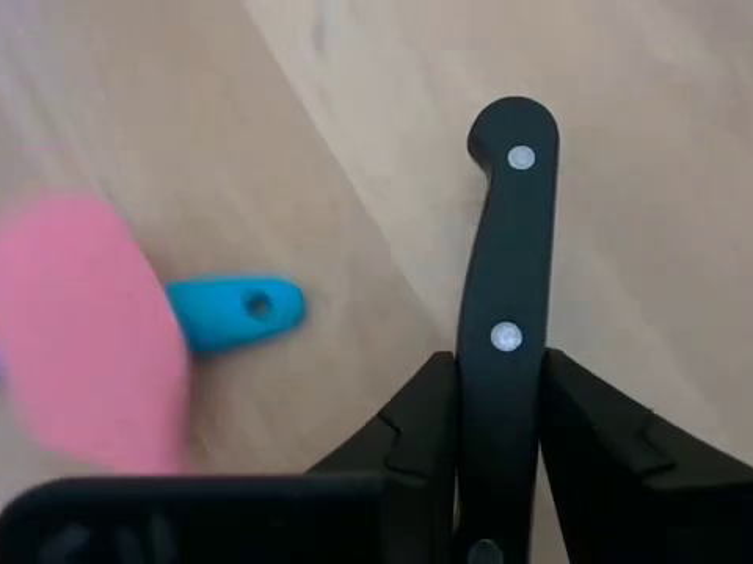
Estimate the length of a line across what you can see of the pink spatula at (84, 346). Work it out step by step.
Physical size ≈ 3.8 cm
Edges: (7, 388), (169, 302)
Apparent size = sqrt((169 - 7)^2 + (388 - 302)^2) = 183 px
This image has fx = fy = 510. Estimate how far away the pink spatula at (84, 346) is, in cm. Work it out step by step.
Depth = focal length * physical size / apparent size = 510 * 3.8 / 183 = 10.6 cm
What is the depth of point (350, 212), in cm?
13.8
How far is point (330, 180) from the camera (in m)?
0.140
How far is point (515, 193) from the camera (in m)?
0.105
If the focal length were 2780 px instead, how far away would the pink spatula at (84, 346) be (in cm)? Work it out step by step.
Depth = focal length * physical size / apparent size = 2780 * 3.8 / 183 = 57.7 cm
